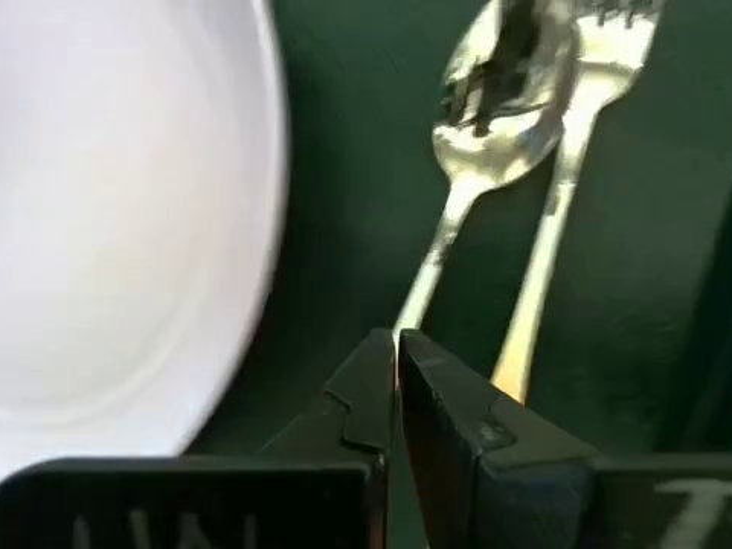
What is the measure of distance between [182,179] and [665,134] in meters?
0.146

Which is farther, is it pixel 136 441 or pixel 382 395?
pixel 136 441

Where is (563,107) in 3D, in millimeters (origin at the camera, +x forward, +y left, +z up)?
(134, -53, 45)

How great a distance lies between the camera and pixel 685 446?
5.26 inches

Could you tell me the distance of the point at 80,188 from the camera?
0.589ft

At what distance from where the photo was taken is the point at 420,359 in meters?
0.088

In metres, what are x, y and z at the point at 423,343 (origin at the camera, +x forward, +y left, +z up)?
(0.096, -0.011, -0.013)

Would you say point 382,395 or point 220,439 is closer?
point 382,395

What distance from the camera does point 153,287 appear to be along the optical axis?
172 millimetres

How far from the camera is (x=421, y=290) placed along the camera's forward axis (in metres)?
0.153

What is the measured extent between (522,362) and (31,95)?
0.652 ft

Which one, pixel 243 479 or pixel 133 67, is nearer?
pixel 243 479

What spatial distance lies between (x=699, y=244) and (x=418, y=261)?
0.076m

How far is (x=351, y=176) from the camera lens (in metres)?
0.162

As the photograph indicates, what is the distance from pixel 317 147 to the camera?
164mm

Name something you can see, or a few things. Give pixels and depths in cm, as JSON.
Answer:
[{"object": "fork", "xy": [558, 168], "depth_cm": 13.6}]

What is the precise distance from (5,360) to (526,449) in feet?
0.680

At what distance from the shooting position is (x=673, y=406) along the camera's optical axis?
0.440 ft
